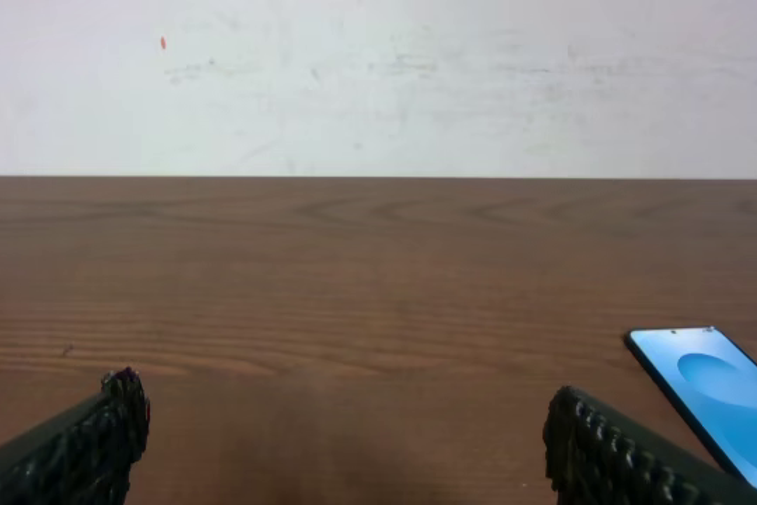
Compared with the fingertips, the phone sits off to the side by 0.252 m to the right.
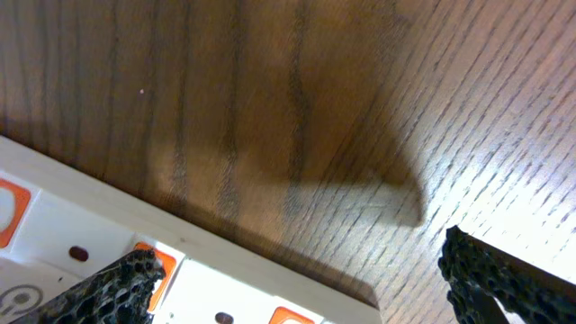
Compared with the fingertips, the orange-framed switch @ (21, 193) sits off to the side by 0.091 m to the left.
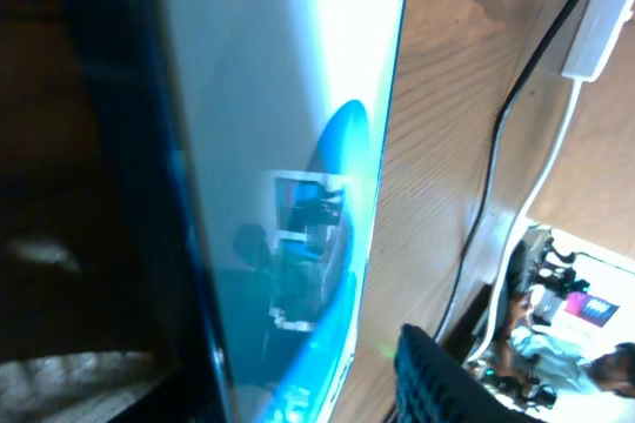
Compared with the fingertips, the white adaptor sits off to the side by 0.221 m to the right.
